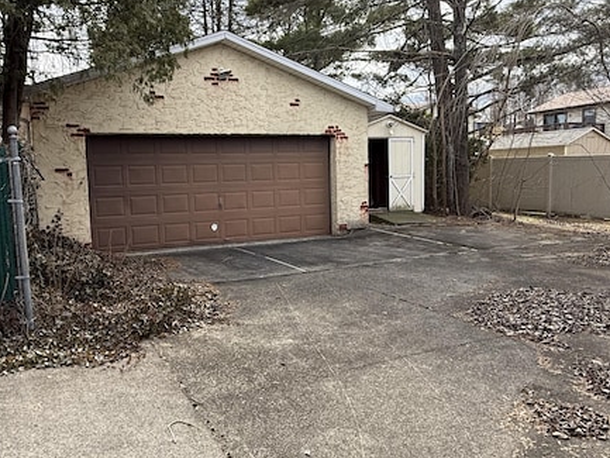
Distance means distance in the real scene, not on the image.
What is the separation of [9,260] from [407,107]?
15825 millimetres

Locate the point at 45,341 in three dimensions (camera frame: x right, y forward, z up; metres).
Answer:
(-2.36, 4.65, -1.03)

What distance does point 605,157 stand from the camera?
15631 mm

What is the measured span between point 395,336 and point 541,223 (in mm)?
11704

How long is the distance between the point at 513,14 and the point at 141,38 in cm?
1012

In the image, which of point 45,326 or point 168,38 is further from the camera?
point 168,38

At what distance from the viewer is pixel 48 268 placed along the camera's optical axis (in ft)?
19.6

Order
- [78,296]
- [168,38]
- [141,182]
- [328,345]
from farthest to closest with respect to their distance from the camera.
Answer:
[141,182] → [168,38] → [78,296] → [328,345]

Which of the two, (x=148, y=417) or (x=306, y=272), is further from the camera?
(x=306, y=272)

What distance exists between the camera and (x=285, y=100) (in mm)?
11299

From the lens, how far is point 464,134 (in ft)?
51.9

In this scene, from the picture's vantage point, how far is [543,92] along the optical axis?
15903 mm

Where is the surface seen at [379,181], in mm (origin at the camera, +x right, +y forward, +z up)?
(2371, 17251, 1538)

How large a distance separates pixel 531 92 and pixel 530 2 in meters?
3.61

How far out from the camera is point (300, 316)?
19.3ft

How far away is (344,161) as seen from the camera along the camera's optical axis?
12236 millimetres

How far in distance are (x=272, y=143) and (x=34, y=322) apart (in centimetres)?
737

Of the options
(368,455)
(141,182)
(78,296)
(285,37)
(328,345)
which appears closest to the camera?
(368,455)

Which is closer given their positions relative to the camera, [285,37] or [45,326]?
[45,326]

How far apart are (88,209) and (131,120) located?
6.03 feet

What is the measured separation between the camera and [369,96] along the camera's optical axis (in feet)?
40.0

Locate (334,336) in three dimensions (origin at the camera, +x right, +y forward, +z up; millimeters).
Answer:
(281, 5196, -1047)

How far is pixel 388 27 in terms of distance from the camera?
15422mm
